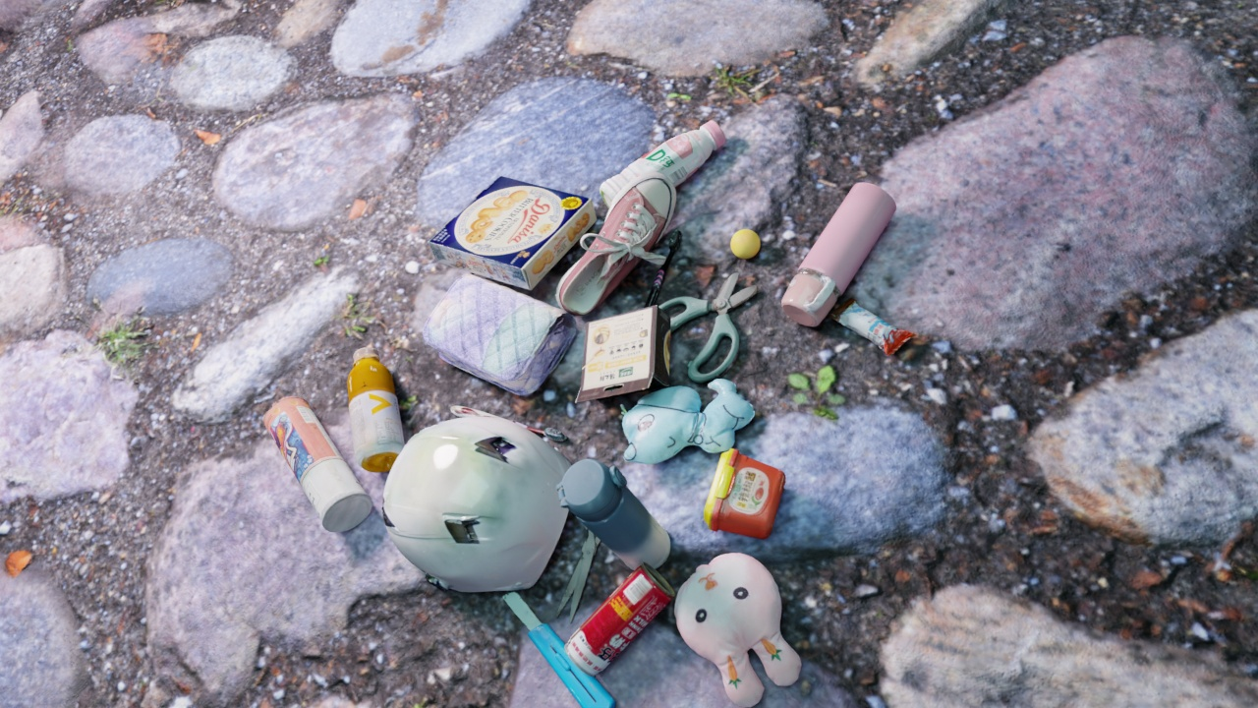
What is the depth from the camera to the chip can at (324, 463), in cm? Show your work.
Edges: (275, 402), (355, 526)
True size across the view ≈ 20.7 cm
Size in pixels = sqrt((355 - 275)^2 + (526 - 402)^2) = 148 px
Focal length ≈ 900 px
Depth = focal length * true size / size in pixels = 900 * 20.7 / 148 = 125.9 cm
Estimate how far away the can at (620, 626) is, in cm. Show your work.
Edges: (661, 575), (575, 664)
True size across the view ≈ 14.1 cm
Size in pixels = sqrt((661 - 575)^2 + (664 - 575)^2) = 124 px
Depth = focal length * true size / size in pixels = 900 * 14.1 / 124 = 102.3 cm
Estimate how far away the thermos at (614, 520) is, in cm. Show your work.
Edges: (568, 468), (666, 561)
True size across the view ≈ 15.1 cm
Size in pixels = sqrt((666 - 568)^2 + (561 - 468)^2) = 135 px
Depth = focal length * true size / size in pixels = 900 * 15.1 / 135 = 100.7 cm
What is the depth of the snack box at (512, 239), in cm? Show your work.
Edges: (429, 246), (595, 213)
True size across the view ≈ 25.1 cm
Size in pixels = sqrt((595 - 429)^2 + (246 - 213)^2) = 169 px
Depth = focal length * true size / size in pixels = 900 * 25.1 / 169 = 133.7 cm
